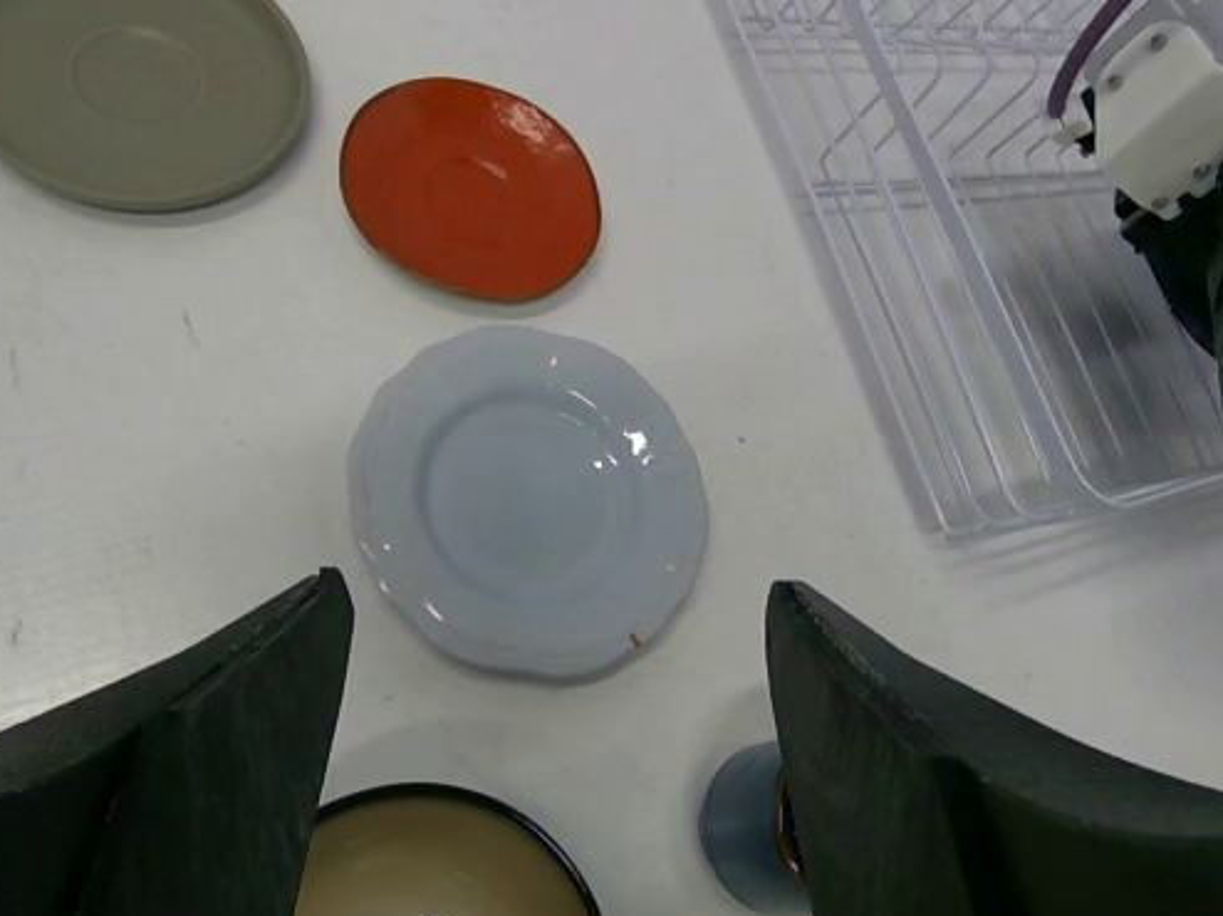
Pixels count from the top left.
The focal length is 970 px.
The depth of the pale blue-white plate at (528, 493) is 40.7 centimetres.
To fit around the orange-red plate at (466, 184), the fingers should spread 12.0 centimetres.
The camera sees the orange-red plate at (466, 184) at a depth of 44.9 centimetres.
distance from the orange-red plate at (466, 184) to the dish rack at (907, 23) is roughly 33.5 centimetres
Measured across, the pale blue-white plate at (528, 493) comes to 14.9 centimetres.
